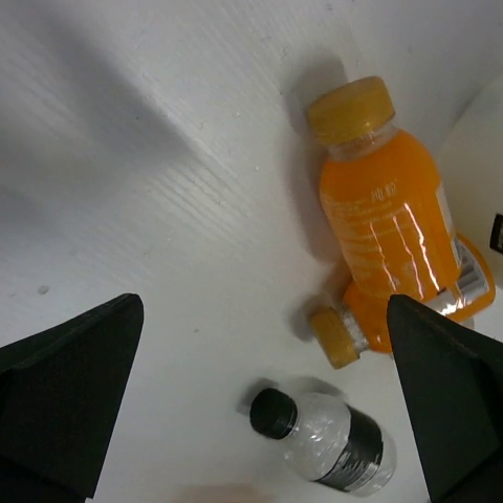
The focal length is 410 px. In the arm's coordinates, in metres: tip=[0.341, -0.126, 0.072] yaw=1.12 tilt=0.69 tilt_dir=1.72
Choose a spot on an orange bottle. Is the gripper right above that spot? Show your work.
Orange bottle: at (352, 329)
Going straight down, the gripper lands at: (182, 229)
Offset right in the picture ~ 0.093 m
Offset up in the picture ~ -0.085 m
Picture right, in the arm's axes = (cos(yaw), sin(yaw)) = (cos(1.12), sin(1.12)) = (0.436, 0.900)
Picture up, in the arm's axes = (-sin(yaw), cos(yaw)) = (-0.900, 0.436)
Move = offset right * picture right + offset up * picture up = 0.093 * (0.436, 0.900) + (-0.085) * (-0.900, 0.436) = (0.117, 0.047) m
Target = tip + move = (0.341, -0.126) + (0.117, 0.047) = (0.458, -0.079) m
Length of the move = sqrt(0.117**2 + 0.047**2) = 0.126 m
Lined up (within 0.02 m)? 0.126 >= 0.02, so no
